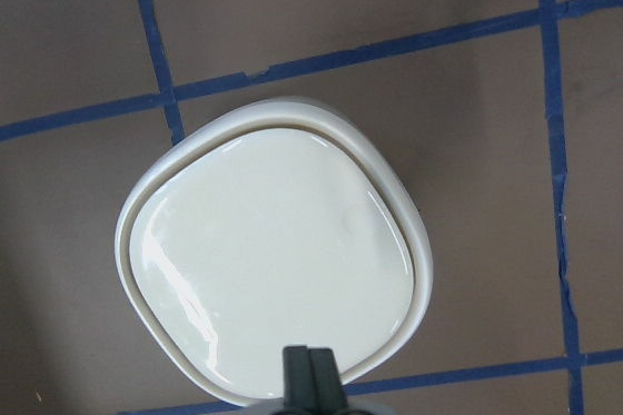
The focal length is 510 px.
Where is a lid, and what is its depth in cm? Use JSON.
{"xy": [270, 236], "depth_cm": 21.8}
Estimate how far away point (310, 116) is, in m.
0.206
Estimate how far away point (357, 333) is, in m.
0.226
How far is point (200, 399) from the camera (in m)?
0.399
